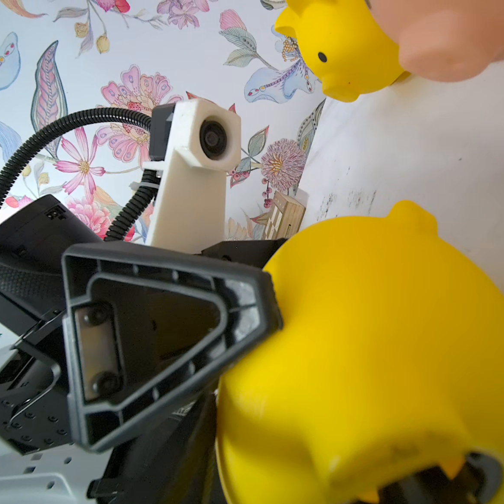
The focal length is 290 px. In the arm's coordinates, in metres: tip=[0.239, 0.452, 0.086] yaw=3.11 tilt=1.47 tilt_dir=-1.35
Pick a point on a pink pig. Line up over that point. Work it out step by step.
Pink pig: pixel (452, 36)
Spot straight below the gripper: (293, 412)
Offset right in the image ~ 0.099 m
Offset up in the image ~ 0.079 m
Image right, in the arm's axes = (cos(yaw), sin(yaw)) = (cos(3.11), sin(3.11)) = (-1.000, 0.032)
Image up, in the arm's axes = (-sin(yaw), cos(yaw)) = (-0.032, -1.000)
Move = offset right * image right + offset up * image up = 0.099 * (-1.000, 0.032) + 0.079 * (-0.032, -1.000) = (-0.102, -0.076) m
Goal = tip + move = (0.239, 0.452) + (-0.102, -0.076) = (0.137, 0.376) m
Length of the move = sqrt((-0.102)**2 + (-0.076)**2) = 0.127 m
Lined up to begin with (within 0.02 m)? 0.127 >= 0.02, so no
